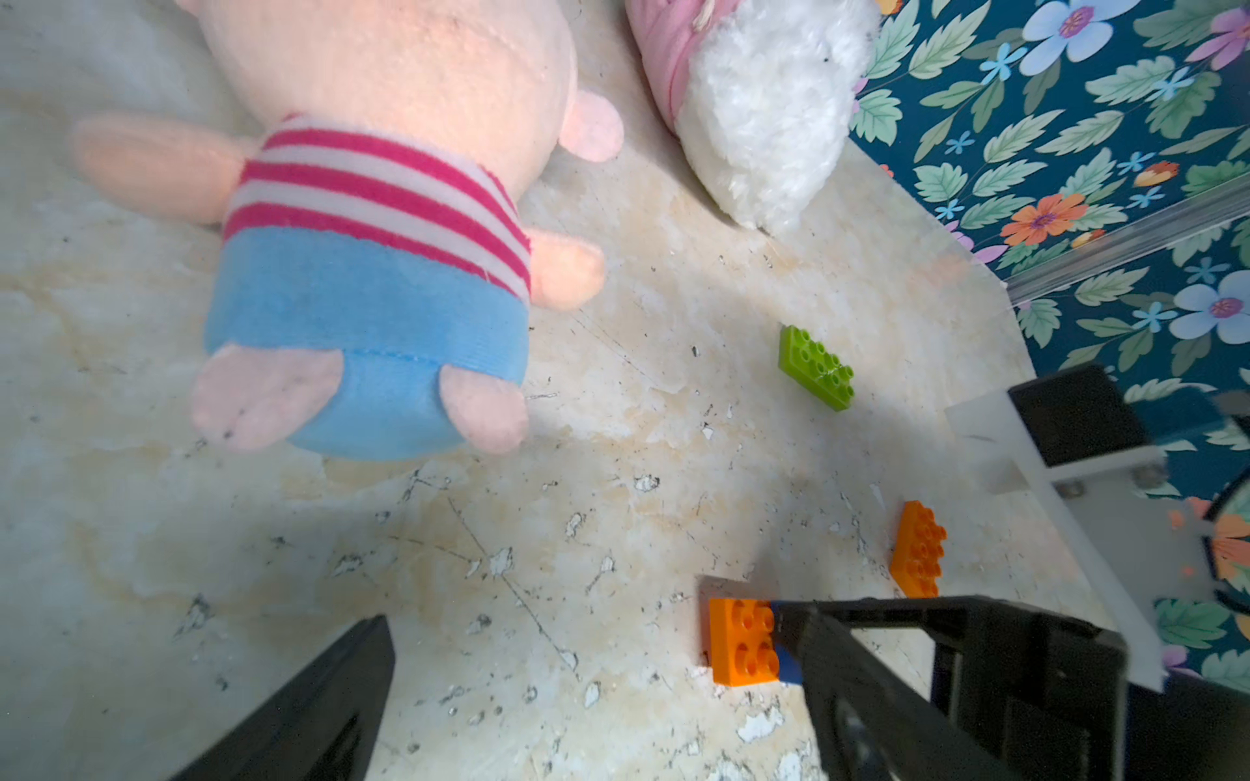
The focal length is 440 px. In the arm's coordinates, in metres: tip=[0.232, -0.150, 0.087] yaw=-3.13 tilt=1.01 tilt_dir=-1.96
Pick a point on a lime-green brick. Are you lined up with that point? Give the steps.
Lime-green brick: pixel (805, 362)
Where the gripper would land if lowered straight down: (488, 627)
Error right in the picture ≈ 0.193 m
Error up in the picture ≈ 0.144 m
Picture right, in the arm's axes = (cos(yaw), sin(yaw)) = (cos(-3.13), sin(-3.13)) = (-1.000, -0.012)
Picture up, in the arm's axes = (-sin(yaw), cos(yaw)) = (0.012, -1.000)
Move = error right * picture right + error up * picture up = 0.193 * (-1.000, -0.012) + 0.144 * (0.012, -1.000) = (-0.191, -0.146) m
New position = tip + move = (0.232, -0.150) + (-0.191, -0.146) = (0.041, -0.296) m
Length of the move = sqrt((-0.191)^2 + (-0.146)^2) = 0.240 m
Lined up (within 0.02 m)? 0.240 >= 0.02, so no
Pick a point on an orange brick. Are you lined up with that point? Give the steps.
Orange brick: pixel (744, 657)
Where the gripper would land if lowered straight down: (488, 627)
Error right in the picture ≈ 0.107 m
Error up in the picture ≈ -0.013 m
Picture right, in the arm's axes = (cos(yaw), sin(yaw)) = (cos(-3.13), sin(-3.13)) = (-1.000, -0.012)
Picture up, in the arm's axes = (-sin(yaw), cos(yaw)) = (0.012, -1.000)
Move = error right * picture right + error up * picture up = 0.107 * (-1.000, -0.012) + (-0.013) * (0.012, -1.000) = (-0.107, 0.012) m
New position = tip + move = (0.232, -0.150) + (-0.107, 0.012) = (0.125, -0.138) m
Length of the move = sqrt((-0.107)^2 + 0.012^2) = 0.108 m
Lined up (within 0.02 m)? 0.108 >= 0.02, so no
